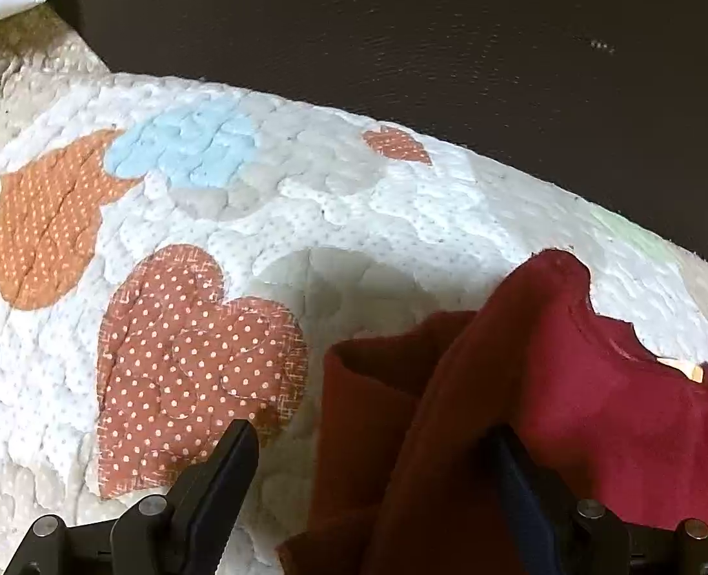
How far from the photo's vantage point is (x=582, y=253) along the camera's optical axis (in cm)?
20.5

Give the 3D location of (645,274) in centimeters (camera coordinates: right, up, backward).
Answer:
(19.0, 1.4, -21.2)

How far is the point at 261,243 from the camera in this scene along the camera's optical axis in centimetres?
16.5

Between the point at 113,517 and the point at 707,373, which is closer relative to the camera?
the point at 113,517

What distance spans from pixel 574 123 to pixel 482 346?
0.203 m

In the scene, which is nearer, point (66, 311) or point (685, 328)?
point (66, 311)

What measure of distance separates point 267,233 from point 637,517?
0.186 metres

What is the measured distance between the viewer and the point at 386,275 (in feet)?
0.555

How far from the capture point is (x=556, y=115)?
0.222 m

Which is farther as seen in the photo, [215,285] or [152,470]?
[215,285]

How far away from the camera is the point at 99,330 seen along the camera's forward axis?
0.440 feet

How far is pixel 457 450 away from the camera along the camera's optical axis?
9.8cm

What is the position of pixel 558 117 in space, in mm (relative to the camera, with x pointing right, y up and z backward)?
(133, 117, -223)

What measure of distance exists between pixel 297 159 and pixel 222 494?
0.165 meters

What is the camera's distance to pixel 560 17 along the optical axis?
0.176m

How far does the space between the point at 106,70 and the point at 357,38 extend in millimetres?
200

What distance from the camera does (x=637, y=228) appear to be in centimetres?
24.6

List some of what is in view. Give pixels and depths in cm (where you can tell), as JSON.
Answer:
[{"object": "bare quilt", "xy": [52, 415], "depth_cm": 11.5}, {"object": "dark cushion", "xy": [439, 53], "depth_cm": 21.6}, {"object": "red shirt", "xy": [601, 492]}]
